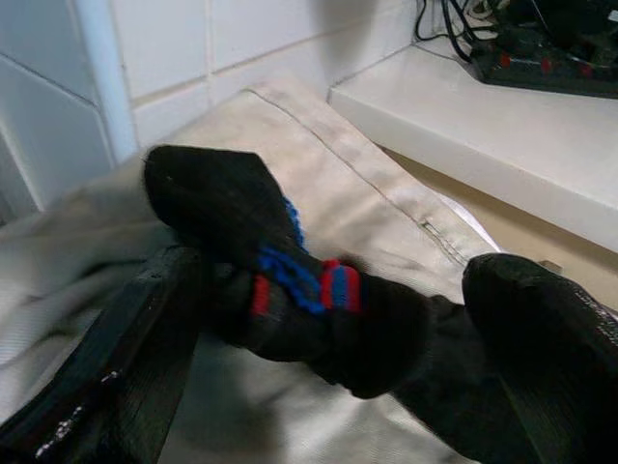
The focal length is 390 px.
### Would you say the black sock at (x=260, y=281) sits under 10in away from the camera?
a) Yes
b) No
a)

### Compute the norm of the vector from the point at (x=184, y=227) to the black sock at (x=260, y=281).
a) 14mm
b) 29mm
b)

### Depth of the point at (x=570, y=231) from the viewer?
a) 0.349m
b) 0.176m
a)

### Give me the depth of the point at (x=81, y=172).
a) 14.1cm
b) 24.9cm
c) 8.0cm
b)

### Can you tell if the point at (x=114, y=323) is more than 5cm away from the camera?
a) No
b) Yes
b)

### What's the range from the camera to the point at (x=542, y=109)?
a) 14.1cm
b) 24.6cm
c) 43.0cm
c)

